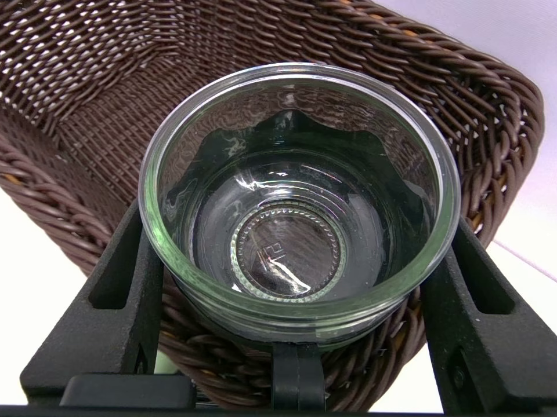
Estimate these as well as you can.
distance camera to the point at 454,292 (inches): 3.3
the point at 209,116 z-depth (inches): 4.4
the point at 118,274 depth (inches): 3.5
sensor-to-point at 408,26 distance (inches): 7.8
